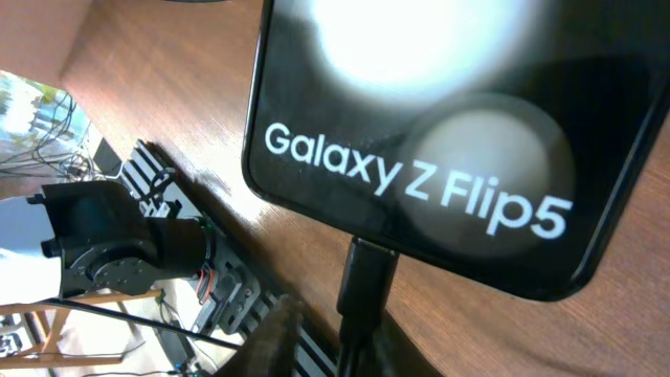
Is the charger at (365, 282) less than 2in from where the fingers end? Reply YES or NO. YES
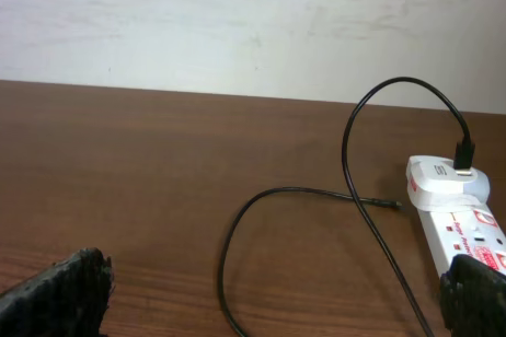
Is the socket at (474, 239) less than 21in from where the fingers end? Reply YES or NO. YES
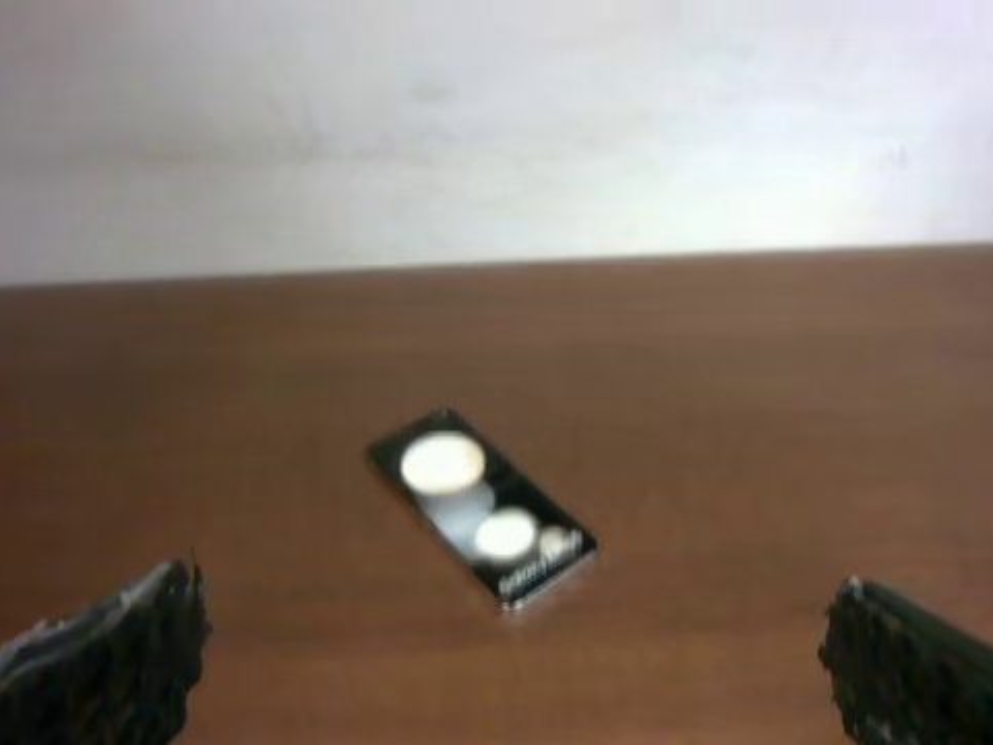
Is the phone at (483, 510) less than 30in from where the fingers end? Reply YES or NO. YES
